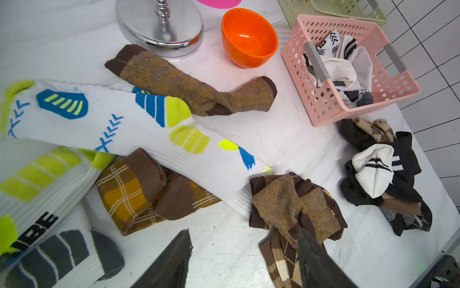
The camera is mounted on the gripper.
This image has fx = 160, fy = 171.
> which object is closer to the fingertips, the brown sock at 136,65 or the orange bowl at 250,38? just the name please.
the brown sock
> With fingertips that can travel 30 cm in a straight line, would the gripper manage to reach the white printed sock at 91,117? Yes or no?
yes
